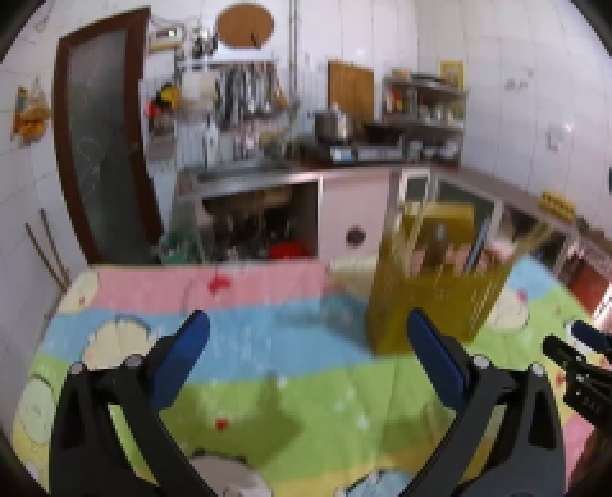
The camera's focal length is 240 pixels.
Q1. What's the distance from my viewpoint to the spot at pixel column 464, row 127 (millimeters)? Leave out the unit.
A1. 1526

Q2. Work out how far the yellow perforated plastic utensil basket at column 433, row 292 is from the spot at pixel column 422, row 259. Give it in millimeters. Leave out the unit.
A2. 62

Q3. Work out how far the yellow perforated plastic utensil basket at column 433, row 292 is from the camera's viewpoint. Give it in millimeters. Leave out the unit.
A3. 209

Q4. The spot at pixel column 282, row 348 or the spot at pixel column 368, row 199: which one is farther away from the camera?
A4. spot at pixel column 368, row 199

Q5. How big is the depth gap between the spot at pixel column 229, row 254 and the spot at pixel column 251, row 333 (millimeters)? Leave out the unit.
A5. 954

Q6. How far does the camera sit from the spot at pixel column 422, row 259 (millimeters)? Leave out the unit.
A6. 262

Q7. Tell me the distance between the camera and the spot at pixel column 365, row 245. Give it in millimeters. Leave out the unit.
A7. 1540

